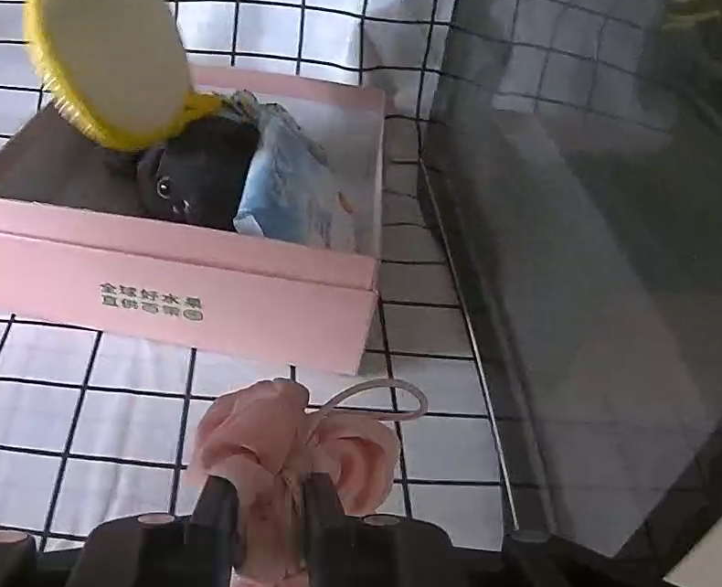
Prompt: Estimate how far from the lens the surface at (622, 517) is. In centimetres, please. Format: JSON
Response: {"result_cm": 19.2}

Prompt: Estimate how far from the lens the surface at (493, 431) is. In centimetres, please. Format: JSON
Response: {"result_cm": 31.3}

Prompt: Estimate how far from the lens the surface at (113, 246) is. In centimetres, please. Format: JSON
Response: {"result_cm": 28.6}

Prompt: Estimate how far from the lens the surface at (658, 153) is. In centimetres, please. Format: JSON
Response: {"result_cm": 20.1}

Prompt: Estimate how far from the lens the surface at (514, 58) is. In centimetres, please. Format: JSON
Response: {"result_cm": 32.7}

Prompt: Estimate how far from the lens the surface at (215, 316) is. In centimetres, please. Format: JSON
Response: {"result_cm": 30.7}

